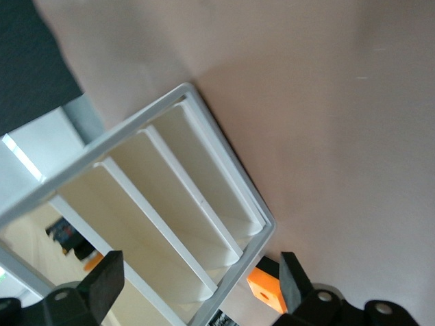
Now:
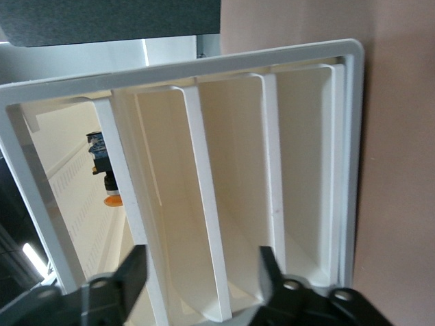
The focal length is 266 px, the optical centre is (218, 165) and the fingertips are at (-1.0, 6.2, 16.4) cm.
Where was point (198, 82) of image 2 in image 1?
[107, 152]
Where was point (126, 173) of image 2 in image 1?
[95, 234]
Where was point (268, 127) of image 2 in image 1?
[166, 155]
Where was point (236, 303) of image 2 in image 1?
[216, 278]
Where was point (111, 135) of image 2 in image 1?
[72, 216]
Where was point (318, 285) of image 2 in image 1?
[257, 232]
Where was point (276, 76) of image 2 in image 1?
[153, 124]
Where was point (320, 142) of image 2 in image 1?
[202, 147]
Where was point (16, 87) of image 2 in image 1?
out of view
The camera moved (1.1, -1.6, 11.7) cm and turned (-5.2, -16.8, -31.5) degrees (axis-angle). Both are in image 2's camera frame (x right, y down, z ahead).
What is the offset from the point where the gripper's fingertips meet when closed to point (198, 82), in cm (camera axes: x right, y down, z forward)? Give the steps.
Same point in image 1: (107, 152)
Lens distortion: small
Corrected for the turn = (107, 152) rotated by (5.2, 16.8, 31.5) degrees = (214, 97)
Parallax in x = 214 − 198 = 16 px
Pixels from centre = 214 − 218 = -4 px
Depth = (focal length × move right − pixels from centre × move ahead) ÷ parallax = (266 × 1.1 − (-4) × 11.7) ÷ 16 = (292.6 − (-46.8)) ÷ 16 = 339.4 ÷ 16 = 21.2 cm
Right of the camera = (x − centre x) × depth ÷ focal length = (198 − 218) × 21.2 ÷ 266 = -1.6 cm
Down from the camera = (y − centre y) × depth ÷ focal length = (82 − 165) × 21.2 ÷ 266 = -6.6 cm
Offset = (right, down, depth) − fingertips = (-1.6, -6.6, 21.2) − (-1.0, 6.2, 16.4) = (-0.6, -12.8, 4.8) cm
Between the fingers? no
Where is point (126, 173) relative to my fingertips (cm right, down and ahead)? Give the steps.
Same point in image 1: (95, 234)
Lens distortion: small
Corrected for the turn = (95, 234) rotated by (5.2, 16.8, 31.5) degrees = (168, 158)
Parallax in x = 168 − 126 = 42 px
Pixels from centre = 168 − 218 = -50 px
Depth = (focal length × move right − pixels from centre × move ahead) ÷ parallax = (266 × 1.1 − (-50) × 11.7) ÷ 42 = (292.6 − (-585)) ÷ 42 = 877.6 ÷ 42 = 20.9 cm
Right of the camera = (x − centre x) × depth ÷ focal length = (126 − 218) × 20.9 ÷ 266 = -7.2 cm
Down from the camera = (y − centre y) × depth ÷ focal length = (173 − 165) × 20.9 ÷ 266 = 0.6 cm
Offset = (right, down, depth) − fingertips = (-7.2, 0.6, 20.9) − (-1.0, 6.2, 16.4) = (-6.2, -5.6, 4.5) cm
Between the fingers? no
